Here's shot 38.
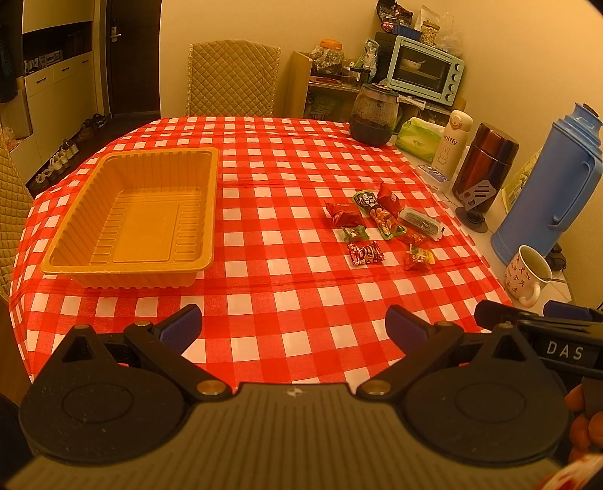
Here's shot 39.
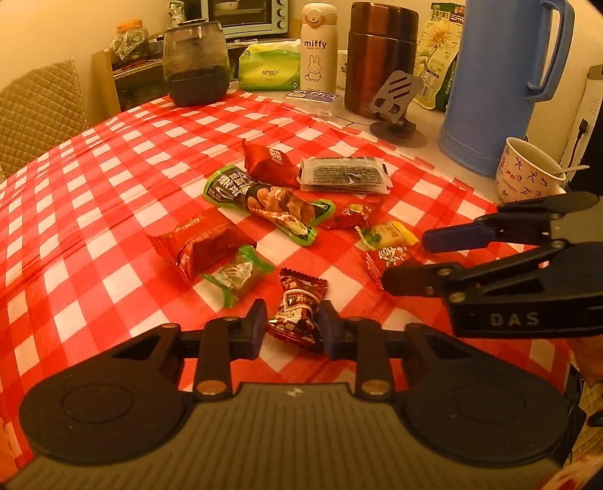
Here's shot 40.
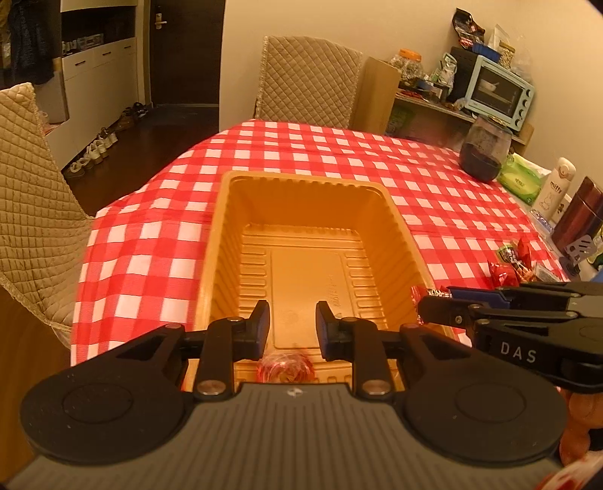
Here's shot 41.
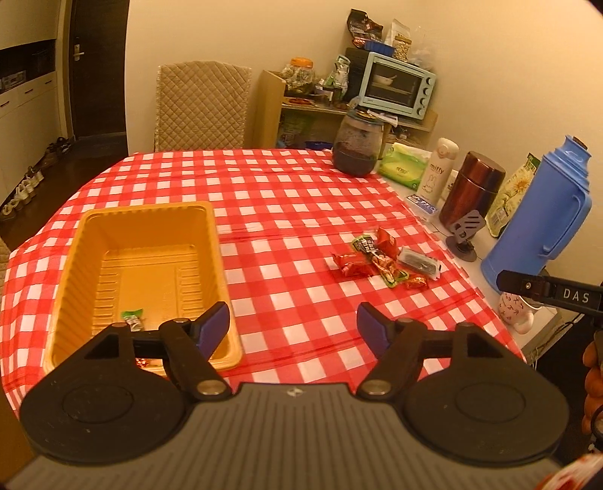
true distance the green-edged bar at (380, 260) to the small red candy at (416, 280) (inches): 2.9
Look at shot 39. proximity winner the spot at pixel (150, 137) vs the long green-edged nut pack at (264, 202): long green-edged nut pack at (264, 202)
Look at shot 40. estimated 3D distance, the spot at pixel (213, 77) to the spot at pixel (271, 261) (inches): 114.5
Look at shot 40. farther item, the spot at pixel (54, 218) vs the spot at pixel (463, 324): spot at pixel (54, 218)
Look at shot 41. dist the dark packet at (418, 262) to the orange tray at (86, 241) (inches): 21.7
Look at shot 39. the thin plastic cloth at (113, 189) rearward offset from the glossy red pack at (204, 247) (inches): 3.5
